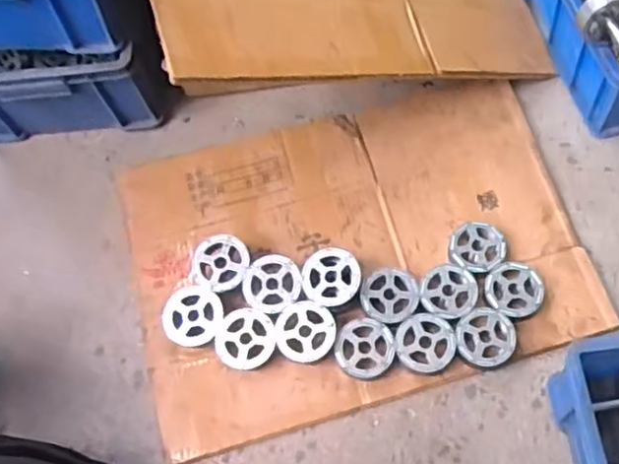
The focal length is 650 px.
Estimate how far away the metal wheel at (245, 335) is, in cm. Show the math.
Endpoints: (245, 307), (245, 371)
Physical size: about 8.4 cm
Size in the image = 371 - 307 = 64 px
Distance from the camera = focal length * physical size / size in the image = 650 * 8.4 / 64 = 85.3 cm
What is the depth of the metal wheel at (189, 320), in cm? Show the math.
Endpoints: (160, 314), (224, 314)
Physical size: about 8.6 cm
Size in the image = 224 - 160 = 64 px
Distance from the camera = focal length * physical size / size in the image = 650 * 8.6 / 64 = 87.3 cm
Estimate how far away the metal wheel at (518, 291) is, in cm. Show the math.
Endpoints: (483, 291), (546, 291)
Physical size: about 8.5 cm
Size in the image = 546 - 483 = 63 px
Distance from the camera = focal length * physical size / size in the image = 650 * 8.5 / 63 = 87.7 cm
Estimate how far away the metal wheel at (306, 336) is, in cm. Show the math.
Endpoints: (306, 300), (306, 364)
Physical size: about 8.3 cm
Size in the image = 364 - 300 = 64 px
Distance from the camera = focal length * physical size / size in the image = 650 * 8.3 / 64 = 84.3 cm
